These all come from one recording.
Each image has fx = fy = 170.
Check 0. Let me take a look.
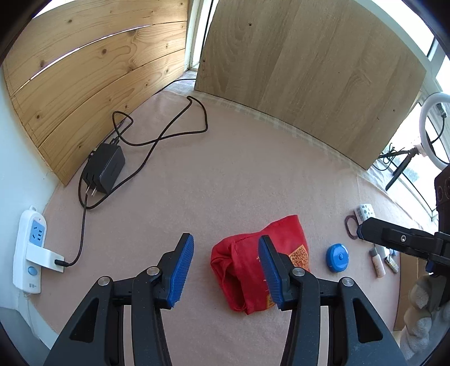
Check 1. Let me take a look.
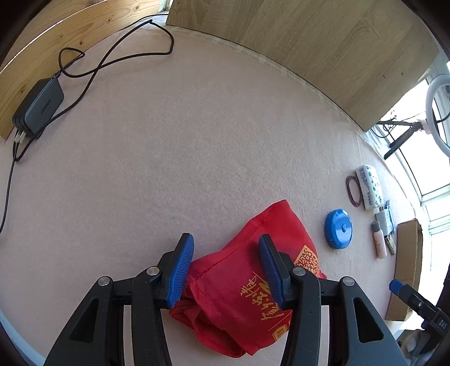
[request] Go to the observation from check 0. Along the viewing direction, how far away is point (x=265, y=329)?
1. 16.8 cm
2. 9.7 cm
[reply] 1. 16.8 cm
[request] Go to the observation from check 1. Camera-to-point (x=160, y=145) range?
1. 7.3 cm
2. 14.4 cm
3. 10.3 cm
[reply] 2. 14.4 cm
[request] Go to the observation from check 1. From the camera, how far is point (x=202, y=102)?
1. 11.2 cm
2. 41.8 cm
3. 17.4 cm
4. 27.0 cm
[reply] 3. 17.4 cm
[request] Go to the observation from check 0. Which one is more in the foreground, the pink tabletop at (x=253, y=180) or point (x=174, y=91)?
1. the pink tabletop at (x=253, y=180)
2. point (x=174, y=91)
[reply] 1. the pink tabletop at (x=253, y=180)
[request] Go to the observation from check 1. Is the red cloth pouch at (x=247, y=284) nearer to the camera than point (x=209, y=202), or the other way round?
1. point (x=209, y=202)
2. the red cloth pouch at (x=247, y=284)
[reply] 2. the red cloth pouch at (x=247, y=284)
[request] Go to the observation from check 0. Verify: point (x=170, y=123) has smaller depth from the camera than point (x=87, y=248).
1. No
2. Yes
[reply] 1. No
